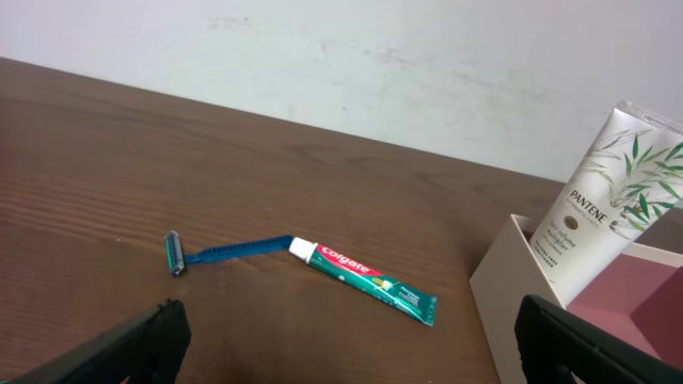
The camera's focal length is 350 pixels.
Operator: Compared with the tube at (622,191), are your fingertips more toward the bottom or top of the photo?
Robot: The fingertips are nearer the bottom of the photo than the tube at (622,191).
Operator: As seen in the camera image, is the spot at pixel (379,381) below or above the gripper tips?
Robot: The spot at pixel (379,381) appears below the gripper tips in the camera image.
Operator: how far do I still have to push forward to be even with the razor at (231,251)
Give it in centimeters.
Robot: Something like 19.5 cm.
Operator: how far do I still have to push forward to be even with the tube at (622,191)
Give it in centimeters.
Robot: Something like 14.0 cm.
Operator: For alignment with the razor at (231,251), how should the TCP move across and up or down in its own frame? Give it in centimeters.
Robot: It's 10.6 cm left and 11.9 cm down.
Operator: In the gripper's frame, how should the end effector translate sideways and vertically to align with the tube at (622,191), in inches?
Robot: It's 7.5 in right and 1.2 in down in the gripper's frame.
